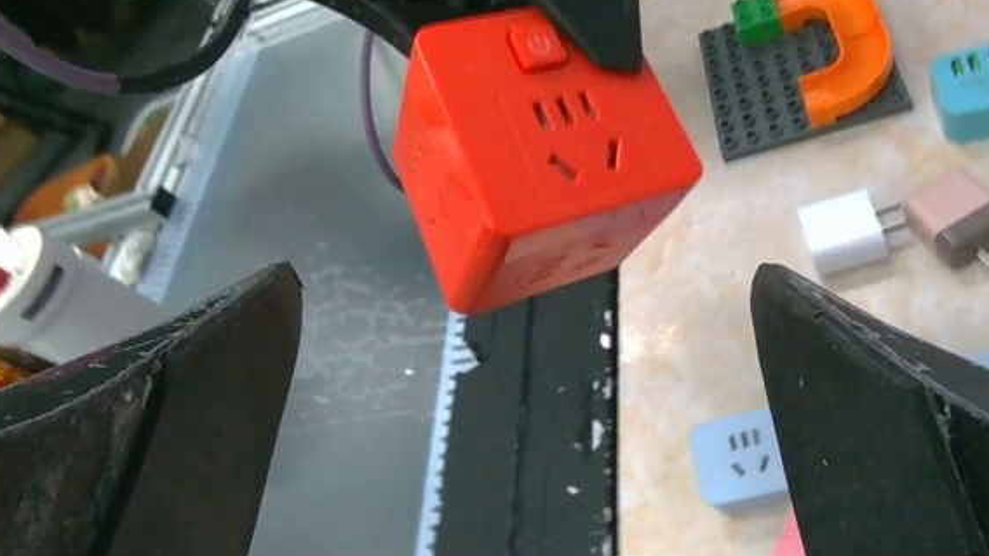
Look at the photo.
- Nudge the white plug at pixel column 847, row 225 a little rightward in the picture: are the red cube adapter at pixel column 544, row 154 and the white plug at pixel column 847, row 225 then further apart or closer together?
- further apart
- To bring the camera into contact with one of the white plug at pixel column 847, row 225 or the red cube adapter at pixel column 544, row 154, which needs more travel?
- the white plug
- If a pointer moved straight across the picture from right to left, would it pass the white plug at pixel column 847, row 225 before the red cube adapter at pixel column 544, row 154?
- yes
